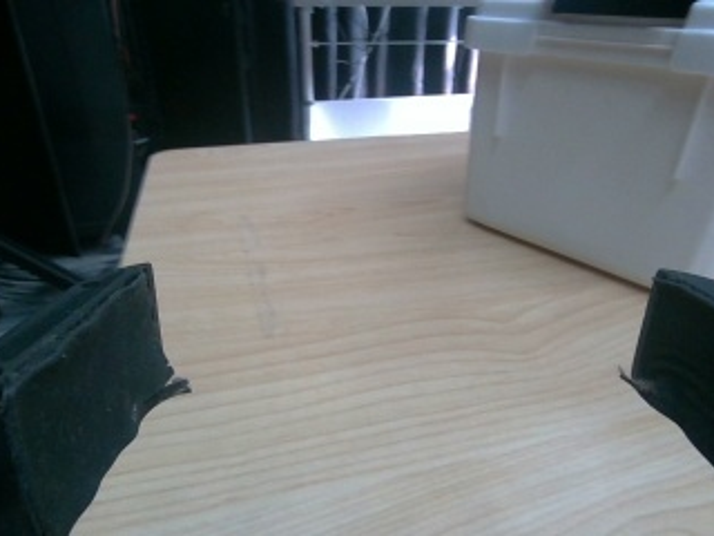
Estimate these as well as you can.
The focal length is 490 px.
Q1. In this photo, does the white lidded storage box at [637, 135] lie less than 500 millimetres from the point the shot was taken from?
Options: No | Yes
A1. Yes

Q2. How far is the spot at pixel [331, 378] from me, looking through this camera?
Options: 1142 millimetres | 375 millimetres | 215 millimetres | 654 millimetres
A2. 215 millimetres

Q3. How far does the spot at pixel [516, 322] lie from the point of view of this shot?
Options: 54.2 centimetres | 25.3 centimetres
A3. 25.3 centimetres

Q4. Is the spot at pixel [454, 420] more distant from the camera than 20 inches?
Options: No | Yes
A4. No

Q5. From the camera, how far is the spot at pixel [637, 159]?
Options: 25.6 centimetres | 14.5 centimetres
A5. 25.6 centimetres

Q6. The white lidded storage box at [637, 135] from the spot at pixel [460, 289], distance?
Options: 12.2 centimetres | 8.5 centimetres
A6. 12.2 centimetres

